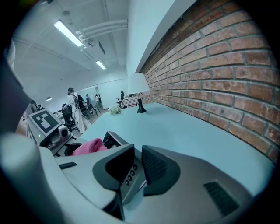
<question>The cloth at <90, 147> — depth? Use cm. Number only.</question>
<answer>10</answer>
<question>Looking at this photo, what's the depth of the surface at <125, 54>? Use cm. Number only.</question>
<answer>271</answer>
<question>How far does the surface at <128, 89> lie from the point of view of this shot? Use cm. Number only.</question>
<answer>55</answer>
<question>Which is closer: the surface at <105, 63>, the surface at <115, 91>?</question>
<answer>surface at <105, 63></answer>
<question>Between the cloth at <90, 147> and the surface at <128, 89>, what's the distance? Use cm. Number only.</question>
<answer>52</answer>
